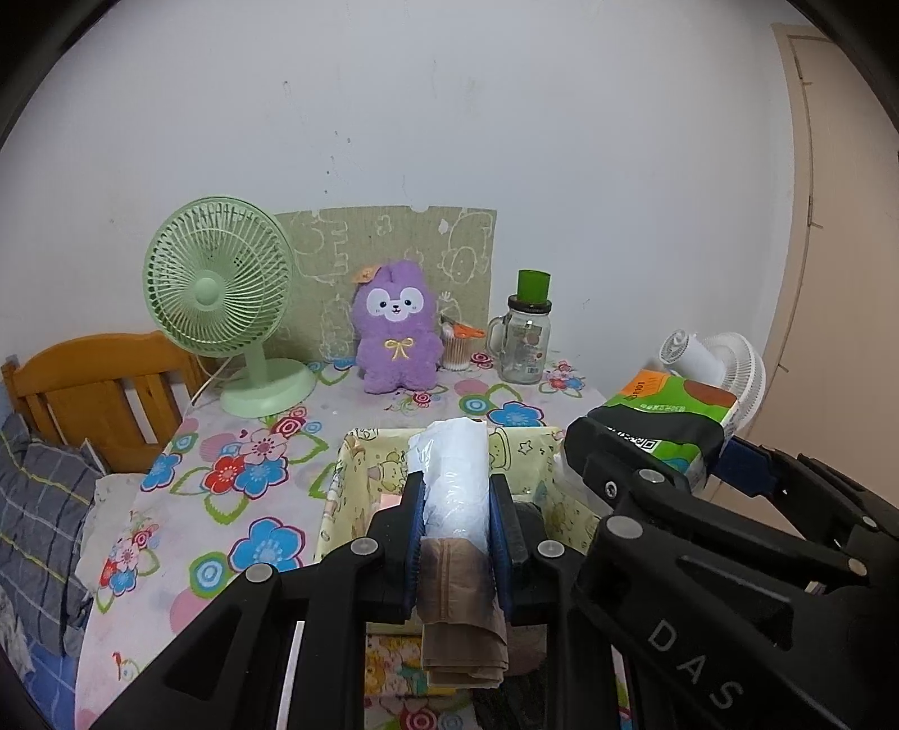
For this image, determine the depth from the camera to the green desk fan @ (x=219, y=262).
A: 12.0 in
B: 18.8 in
A
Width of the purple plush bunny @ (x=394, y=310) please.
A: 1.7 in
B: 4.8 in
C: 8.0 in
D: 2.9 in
B
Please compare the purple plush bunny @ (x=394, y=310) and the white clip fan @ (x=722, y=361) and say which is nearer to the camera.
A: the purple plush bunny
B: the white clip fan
A
